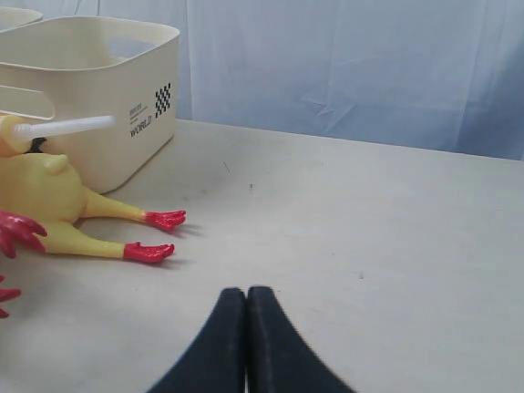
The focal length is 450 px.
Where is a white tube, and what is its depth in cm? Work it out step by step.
Position in the image: (25, 131)
Endpoints: (14, 133), (114, 123)
Size in the image = √((114 − 14)² + (133 − 123)²) = 100 px
Actual size ≈ 9.3 cm
Depth = focal length × actual size / size in the image = 450 × 9.3 / 100 = 41.9 cm
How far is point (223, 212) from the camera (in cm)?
48.4
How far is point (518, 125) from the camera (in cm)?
72.0
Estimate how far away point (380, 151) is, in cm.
63.6
